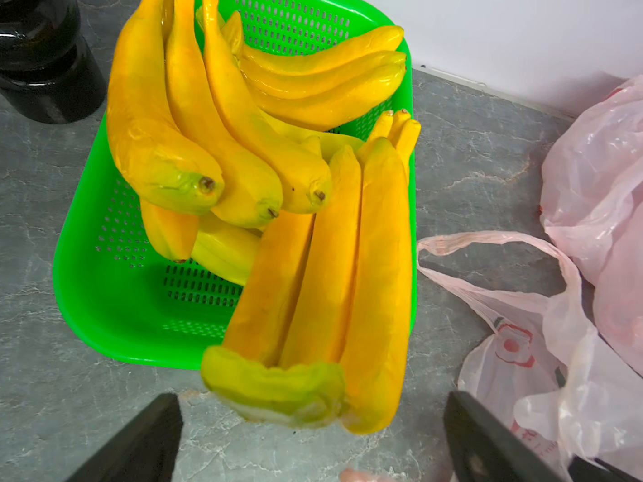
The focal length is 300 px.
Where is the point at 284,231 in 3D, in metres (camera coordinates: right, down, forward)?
(-0.027, -0.007, 0.216)

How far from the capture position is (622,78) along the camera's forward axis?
52.1cm

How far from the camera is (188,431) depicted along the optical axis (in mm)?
268

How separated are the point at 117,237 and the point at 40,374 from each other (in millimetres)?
136

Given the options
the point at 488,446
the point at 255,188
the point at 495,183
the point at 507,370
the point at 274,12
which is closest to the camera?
the point at 488,446

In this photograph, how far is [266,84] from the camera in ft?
1.08

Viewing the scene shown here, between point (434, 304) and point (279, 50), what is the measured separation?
1.168ft

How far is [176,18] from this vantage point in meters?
0.21

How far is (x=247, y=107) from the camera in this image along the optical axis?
9.01 inches

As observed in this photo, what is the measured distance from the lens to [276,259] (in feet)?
0.67

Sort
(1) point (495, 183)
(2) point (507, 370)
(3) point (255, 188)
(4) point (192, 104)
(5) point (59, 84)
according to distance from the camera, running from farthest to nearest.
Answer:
(1) point (495, 183) > (2) point (507, 370) > (5) point (59, 84) > (4) point (192, 104) > (3) point (255, 188)

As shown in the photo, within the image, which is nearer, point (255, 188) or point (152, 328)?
point (255, 188)

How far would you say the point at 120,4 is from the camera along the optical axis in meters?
0.37

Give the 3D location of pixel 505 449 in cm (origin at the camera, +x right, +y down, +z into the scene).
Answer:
(4.0, 4.3, 6.9)

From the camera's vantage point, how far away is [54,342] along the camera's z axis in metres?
0.26

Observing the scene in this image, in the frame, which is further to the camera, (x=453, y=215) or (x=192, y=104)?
(x=453, y=215)

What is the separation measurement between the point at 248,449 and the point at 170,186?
260mm

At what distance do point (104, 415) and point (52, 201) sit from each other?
0.20 meters

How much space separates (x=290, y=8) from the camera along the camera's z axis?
347 millimetres

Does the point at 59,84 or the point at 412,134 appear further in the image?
the point at 59,84

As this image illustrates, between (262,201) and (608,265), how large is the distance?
1.611ft

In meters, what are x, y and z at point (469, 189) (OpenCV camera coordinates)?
(0.211, -0.069, 0.448)

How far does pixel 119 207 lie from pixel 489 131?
1.701 ft
